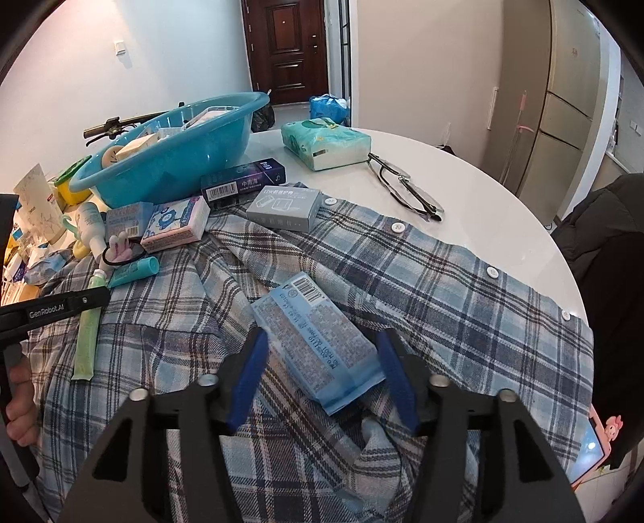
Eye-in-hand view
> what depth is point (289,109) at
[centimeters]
around 307.8 centimeters
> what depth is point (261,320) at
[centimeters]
around 13.9 centimeters
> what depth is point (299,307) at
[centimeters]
around 13.8 centimeters
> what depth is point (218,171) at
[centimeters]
around 26.3 centimeters
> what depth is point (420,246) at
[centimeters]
around 20.4 centimeters
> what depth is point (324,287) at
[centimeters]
around 15.3 centimeters
